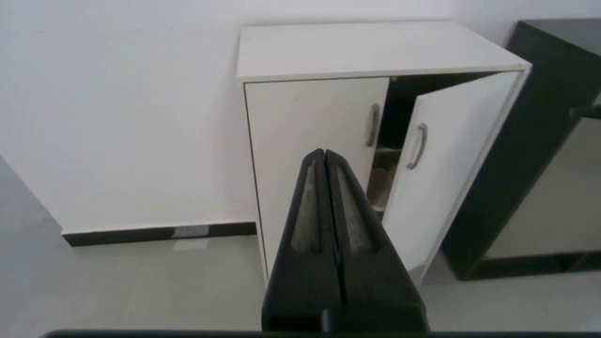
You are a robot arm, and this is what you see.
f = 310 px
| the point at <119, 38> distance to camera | 64.5 centimeters |
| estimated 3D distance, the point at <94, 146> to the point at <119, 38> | 31.9 centimeters |
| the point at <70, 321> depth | 87.7 centimeters |
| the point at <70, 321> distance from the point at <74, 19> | 81.8 centimeters |
